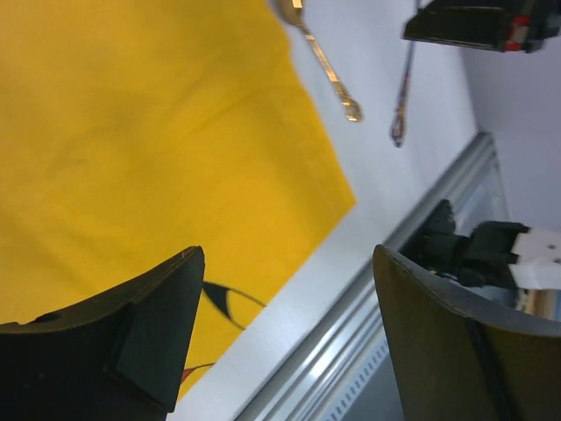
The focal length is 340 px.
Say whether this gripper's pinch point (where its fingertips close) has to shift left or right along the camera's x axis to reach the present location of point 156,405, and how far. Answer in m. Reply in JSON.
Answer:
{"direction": "left", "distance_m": 0.038}

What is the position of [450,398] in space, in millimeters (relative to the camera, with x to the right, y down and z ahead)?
(38, 43, 78)

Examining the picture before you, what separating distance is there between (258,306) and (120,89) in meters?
0.243

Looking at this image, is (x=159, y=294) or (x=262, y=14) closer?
(x=159, y=294)

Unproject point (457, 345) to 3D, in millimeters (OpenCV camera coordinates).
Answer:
(37, 29, 74)

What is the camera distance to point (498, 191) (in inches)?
28.68

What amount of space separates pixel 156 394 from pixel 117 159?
217mm

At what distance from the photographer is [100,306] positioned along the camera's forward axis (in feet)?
0.272

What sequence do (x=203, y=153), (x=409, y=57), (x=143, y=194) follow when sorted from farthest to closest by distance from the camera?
(x=409, y=57) → (x=203, y=153) → (x=143, y=194)

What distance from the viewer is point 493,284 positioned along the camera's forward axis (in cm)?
45.0

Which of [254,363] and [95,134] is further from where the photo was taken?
[254,363]

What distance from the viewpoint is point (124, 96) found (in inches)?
10.50

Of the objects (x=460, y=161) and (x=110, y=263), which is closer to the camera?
(x=110, y=263)

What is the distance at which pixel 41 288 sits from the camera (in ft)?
0.801

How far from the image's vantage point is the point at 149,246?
289mm

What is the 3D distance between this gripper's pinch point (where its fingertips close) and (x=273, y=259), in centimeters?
22.8

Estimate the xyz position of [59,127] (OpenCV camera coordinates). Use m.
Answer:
(-0.162, -0.060, 0.242)

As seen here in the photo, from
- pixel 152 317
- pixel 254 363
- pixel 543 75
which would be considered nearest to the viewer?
pixel 152 317

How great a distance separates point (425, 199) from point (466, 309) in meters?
0.519

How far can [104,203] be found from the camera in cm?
26.5

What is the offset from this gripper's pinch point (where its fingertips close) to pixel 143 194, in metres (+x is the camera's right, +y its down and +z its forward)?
(-0.118, -0.033, 0.133)

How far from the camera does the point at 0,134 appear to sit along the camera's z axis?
22.3 centimetres

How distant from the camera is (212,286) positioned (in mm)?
331

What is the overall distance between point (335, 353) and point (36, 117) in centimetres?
41.3

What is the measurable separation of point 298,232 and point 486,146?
0.500 metres

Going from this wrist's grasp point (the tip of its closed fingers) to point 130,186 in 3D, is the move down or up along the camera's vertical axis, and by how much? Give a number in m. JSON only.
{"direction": "up", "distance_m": 0.039}

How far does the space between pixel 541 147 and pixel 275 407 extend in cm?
65.2
